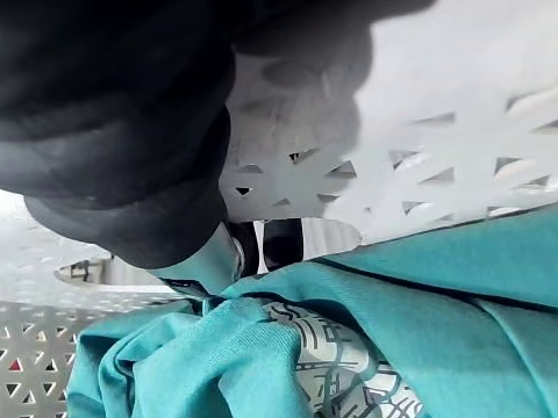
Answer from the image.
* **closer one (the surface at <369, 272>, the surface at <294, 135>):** the surface at <294, 135>
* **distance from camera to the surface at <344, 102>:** 7 centimeters
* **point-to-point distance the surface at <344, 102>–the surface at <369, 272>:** 5 centimeters
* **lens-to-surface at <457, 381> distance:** 9 centimeters
